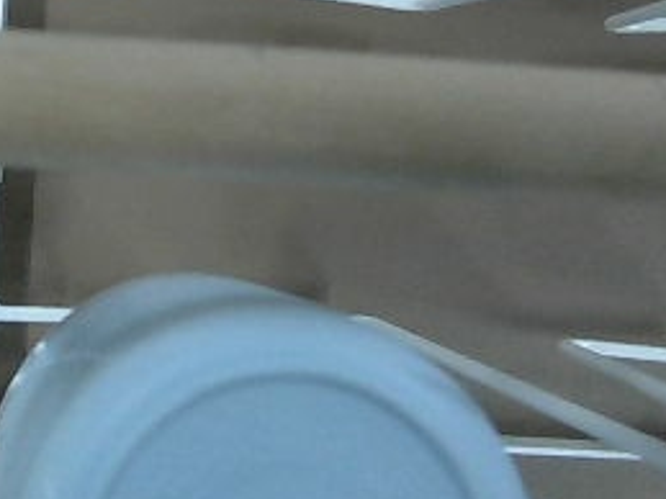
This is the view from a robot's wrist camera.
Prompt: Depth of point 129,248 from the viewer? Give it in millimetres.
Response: 279 mm.

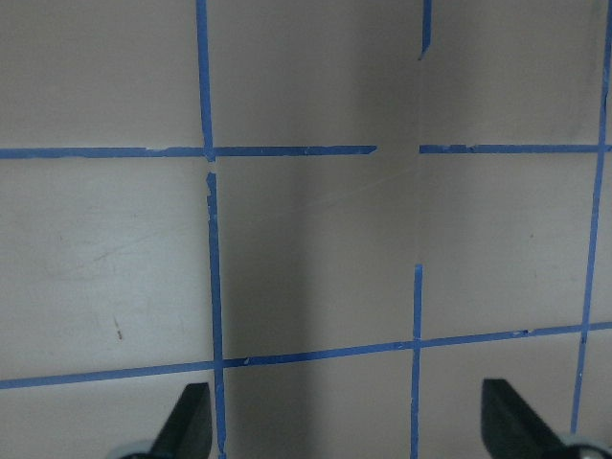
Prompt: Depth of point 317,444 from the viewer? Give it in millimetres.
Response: 538 mm.

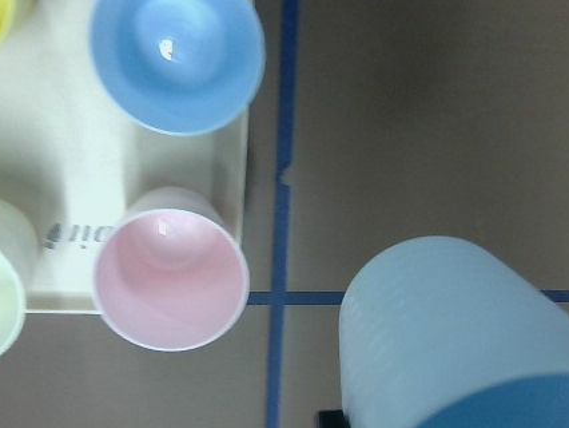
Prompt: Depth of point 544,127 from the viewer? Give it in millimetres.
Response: 368 mm.

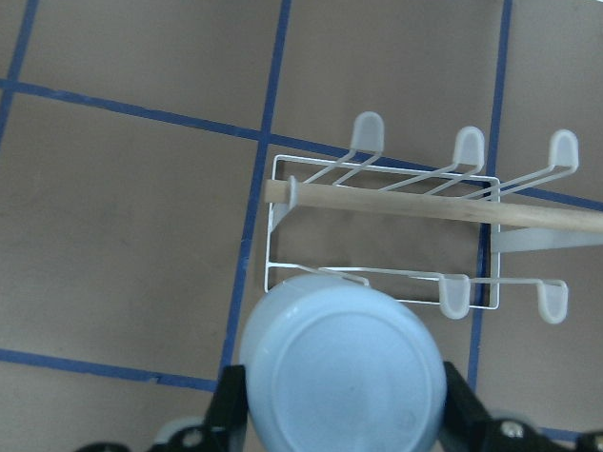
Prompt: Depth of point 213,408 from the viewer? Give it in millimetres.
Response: 125 mm.

